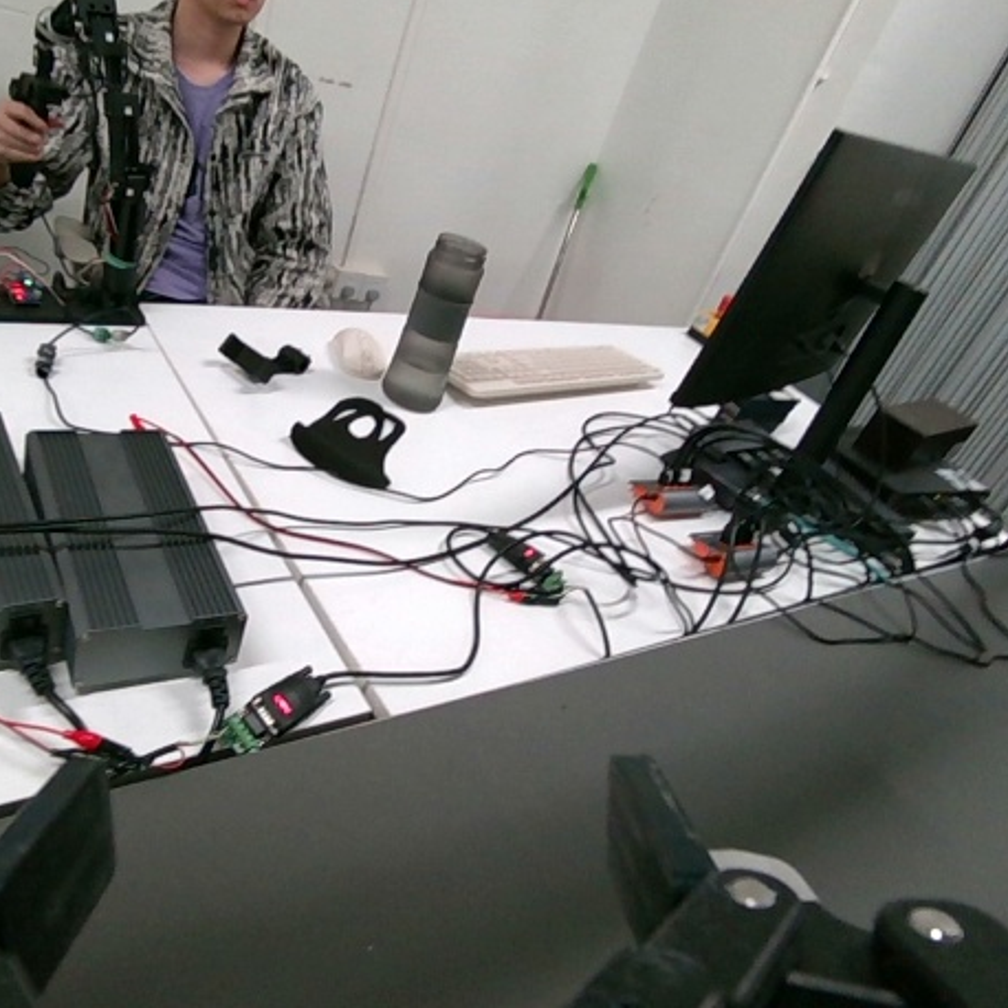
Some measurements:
[request] Which way do you tap the grey bottle @ x=434, y=320, right or left in this view, to close the gap between it and the monitor?
[reply] right
[request] In Hebrew reading order, which of the grey bottle @ x=434, y=320 or the monitor would be read last?
[reply] the grey bottle
